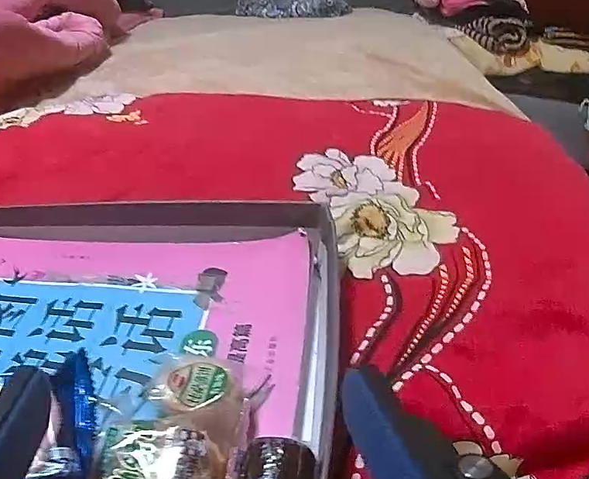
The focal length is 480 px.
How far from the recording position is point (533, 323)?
9.07 inches

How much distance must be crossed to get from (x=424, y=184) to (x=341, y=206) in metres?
0.081

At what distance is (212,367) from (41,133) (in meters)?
0.467

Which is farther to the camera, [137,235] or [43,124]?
[43,124]

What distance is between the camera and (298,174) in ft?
1.373

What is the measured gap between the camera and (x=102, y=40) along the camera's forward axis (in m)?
1.080

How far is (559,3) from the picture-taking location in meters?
1.294

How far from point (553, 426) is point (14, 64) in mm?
926

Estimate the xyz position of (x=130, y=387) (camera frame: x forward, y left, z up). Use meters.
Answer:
(0.216, 0.079, -0.074)

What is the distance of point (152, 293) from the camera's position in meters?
0.277

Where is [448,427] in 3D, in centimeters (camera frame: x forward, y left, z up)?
(18.9, -7.0, -8.0)

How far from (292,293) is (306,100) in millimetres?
406

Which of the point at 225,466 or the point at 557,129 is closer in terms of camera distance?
the point at 225,466

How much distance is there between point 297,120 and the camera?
21.13 inches

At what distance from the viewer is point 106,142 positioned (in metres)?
0.498

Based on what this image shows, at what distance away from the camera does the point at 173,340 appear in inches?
9.64

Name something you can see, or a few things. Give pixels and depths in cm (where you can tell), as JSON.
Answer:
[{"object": "dark packet", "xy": [276, 478], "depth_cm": 15.1}, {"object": "clear-wrapped pastries", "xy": [176, 447]}]

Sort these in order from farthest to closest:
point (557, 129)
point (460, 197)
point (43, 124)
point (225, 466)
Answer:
point (557, 129), point (43, 124), point (460, 197), point (225, 466)
